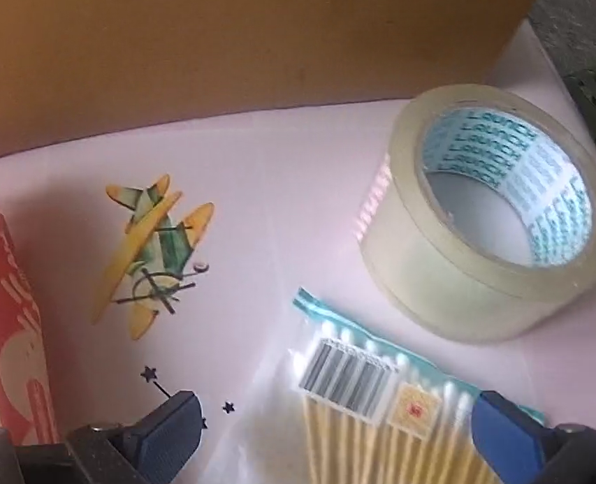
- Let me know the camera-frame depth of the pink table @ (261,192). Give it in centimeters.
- 23.1 cm, roughly.
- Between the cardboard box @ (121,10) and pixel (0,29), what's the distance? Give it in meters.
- They're about 0.049 m apart.
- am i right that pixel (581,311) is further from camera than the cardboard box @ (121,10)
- Yes
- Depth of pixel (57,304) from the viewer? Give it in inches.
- 7.6 in from the camera.
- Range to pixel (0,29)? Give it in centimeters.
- About 16.4 cm.
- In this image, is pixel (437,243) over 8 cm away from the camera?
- Yes
